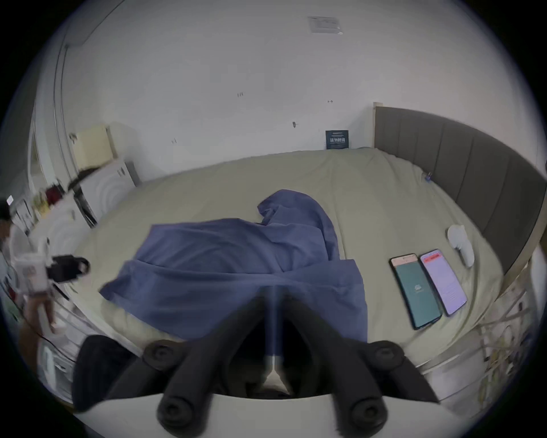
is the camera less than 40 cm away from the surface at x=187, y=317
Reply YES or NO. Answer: YES
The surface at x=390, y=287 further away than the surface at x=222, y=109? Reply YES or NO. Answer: NO
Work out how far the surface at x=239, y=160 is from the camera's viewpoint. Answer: about 103.0 cm
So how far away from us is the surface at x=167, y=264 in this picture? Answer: about 33.6 cm
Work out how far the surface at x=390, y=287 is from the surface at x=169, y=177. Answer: about 138.9 cm
